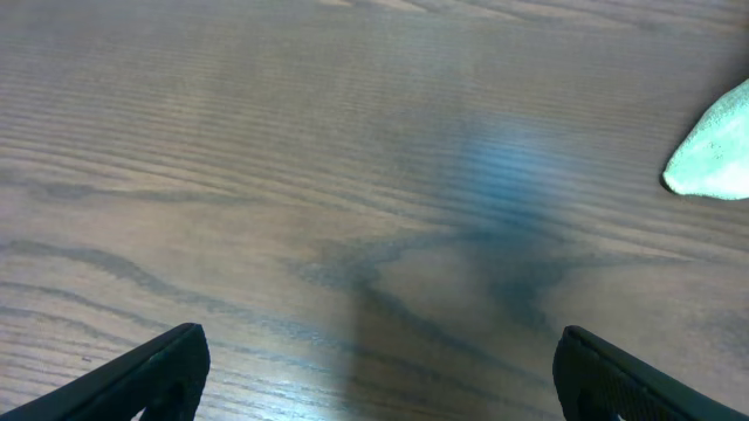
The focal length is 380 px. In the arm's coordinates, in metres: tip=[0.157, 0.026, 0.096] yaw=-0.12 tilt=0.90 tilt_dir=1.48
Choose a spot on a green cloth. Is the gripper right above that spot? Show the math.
Green cloth: at (708, 164)
Where the gripper would land: (383, 367)
Error right in the picture ≈ 0.192 m
Error up in the picture ≈ 0.111 m
Picture right, in the arm's axes = (cos(yaw), sin(yaw)) = (cos(-0.12), sin(-0.12)) = (0.993, -0.120)
Picture up, in the arm's axes = (-sin(yaw), cos(yaw)) = (0.120, 0.993)
Move = error right × picture right + error up × picture up = 0.192 × (0.993, -0.120) + 0.111 × (0.120, 0.993) = (0.204, 0.087) m
Goal = tip + move = (0.157, 0.026) + (0.204, 0.087) = (0.361, 0.113) m
Distance to move = √(0.204² + 0.087²) = 0.222 m
Lined up (within 0.02 m)? 0.222 ≥ 0.02, so no
